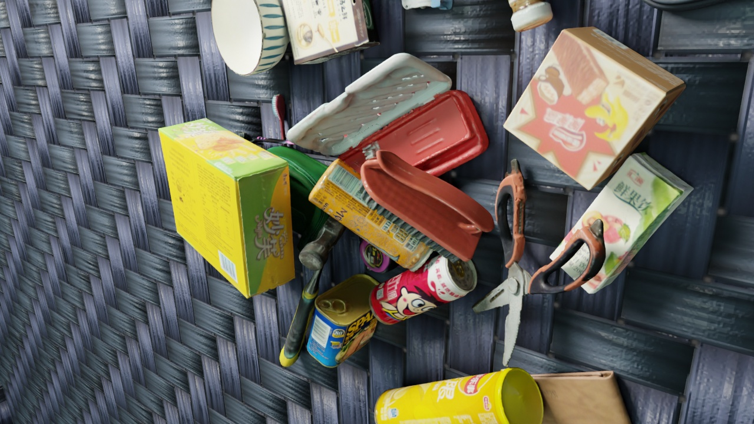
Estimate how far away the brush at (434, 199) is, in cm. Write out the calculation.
Opposite edges: (363, 162), (479, 239)
Real size across the line of sight: about 14.4 cm
Size in pixels = sqrt((479 - 363)^2 + (239 - 162)^2) = 139 px
Focal length: about 540 px
Distance = focal length * real size / size in pixels = 540 * 14.4 / 139 = 55.9 cm
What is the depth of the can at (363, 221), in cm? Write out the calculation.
Opposite edges: (320, 176), (429, 256)
Real size across the line of sight: about 15.1 cm
Size in pixels = sqrt((429 - 320)^2 + (256 - 176)^2) = 135 px
Distance = focal length * real size / size in pixels = 540 * 15.1 / 135 = 60.4 cm
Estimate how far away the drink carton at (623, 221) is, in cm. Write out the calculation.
Opposite edges: (665, 168), (571, 277)
Real size across the line of sight: about 12.8 cm
Size in pixels = sqrt((665 - 571)^2 + (277 - 168)^2) = 144 px
Distance = focal length * real size / size in pixels = 540 * 12.8 / 144 = 48.0 cm
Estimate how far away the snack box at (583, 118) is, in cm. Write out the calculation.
Opposite edges: (630, 48), (547, 160)
Real size across the line of sight: about 11.7 cm
Size in pixels = sqrt((630 - 547)^2 + (160 - 48)^2) = 139 px
Distance = focal length * real size / size in pixels = 540 * 11.7 / 139 = 45.5 cm
